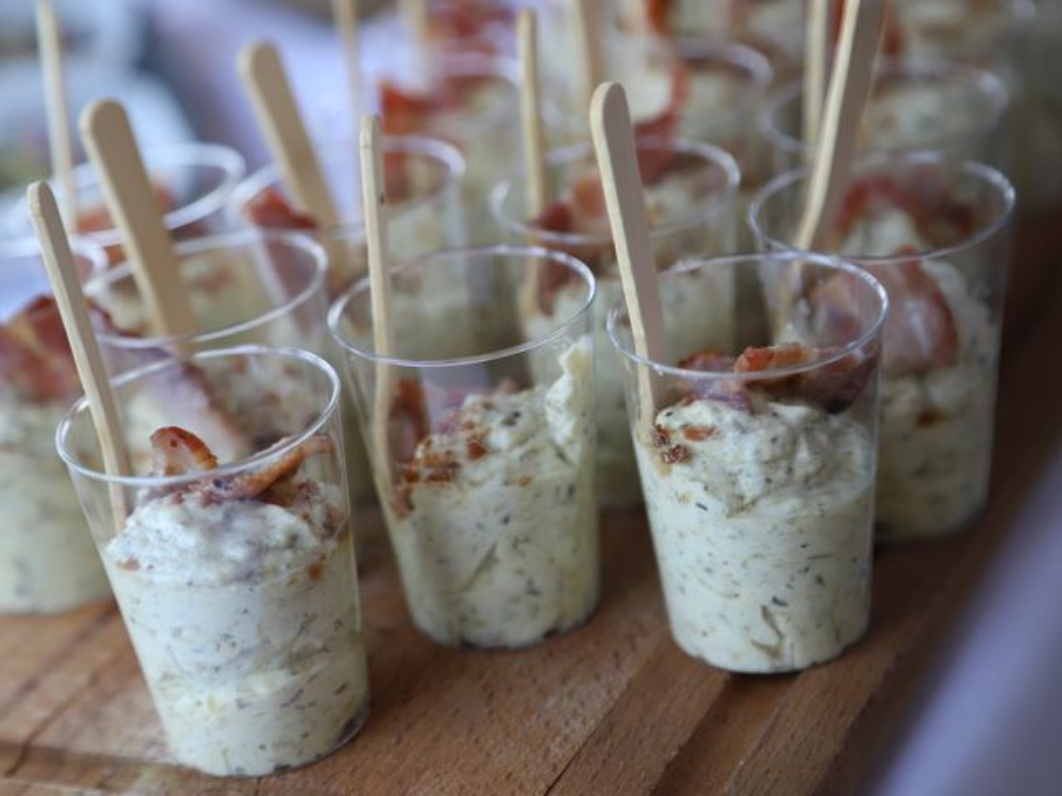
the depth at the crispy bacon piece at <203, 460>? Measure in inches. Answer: Roughly 15.5 inches.
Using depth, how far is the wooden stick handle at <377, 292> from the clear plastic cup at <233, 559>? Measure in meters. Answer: Around 0.057 meters, point to point.
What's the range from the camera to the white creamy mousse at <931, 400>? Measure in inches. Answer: Depth: 16.9 inches.
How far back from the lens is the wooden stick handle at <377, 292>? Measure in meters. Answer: 0.405 meters from the camera.
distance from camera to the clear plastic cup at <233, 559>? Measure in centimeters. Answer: About 38.4 centimeters from the camera.
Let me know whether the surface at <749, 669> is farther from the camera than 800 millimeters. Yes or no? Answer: no
